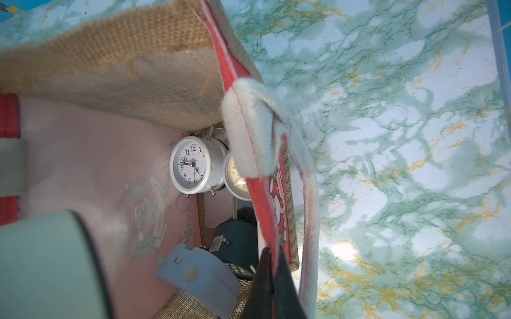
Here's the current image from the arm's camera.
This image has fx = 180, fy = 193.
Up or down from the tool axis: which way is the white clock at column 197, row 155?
down
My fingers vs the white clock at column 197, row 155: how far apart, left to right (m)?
0.103 to the left
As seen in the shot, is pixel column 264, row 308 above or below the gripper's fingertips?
below
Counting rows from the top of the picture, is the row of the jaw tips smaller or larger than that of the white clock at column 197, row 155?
larger
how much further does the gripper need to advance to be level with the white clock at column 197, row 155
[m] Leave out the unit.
0.181
